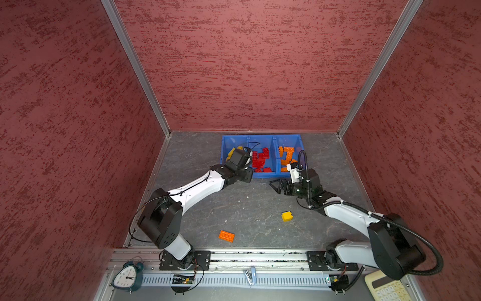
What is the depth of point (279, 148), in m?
1.073
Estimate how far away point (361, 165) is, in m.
1.062
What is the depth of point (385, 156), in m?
0.878
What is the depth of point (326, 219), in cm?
87.4
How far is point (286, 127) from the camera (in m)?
1.245
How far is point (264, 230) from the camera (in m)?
0.840
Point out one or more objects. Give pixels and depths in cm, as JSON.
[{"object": "orange brick", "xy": [228, 236], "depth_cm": 81.0}, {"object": "green alarm clock", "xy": [131, 272], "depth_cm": 70.0}]
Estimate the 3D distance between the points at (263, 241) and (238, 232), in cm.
11.9
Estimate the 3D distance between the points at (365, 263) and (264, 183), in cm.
54.5
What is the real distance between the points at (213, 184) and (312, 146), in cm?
80.8
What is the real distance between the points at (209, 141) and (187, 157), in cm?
17.3
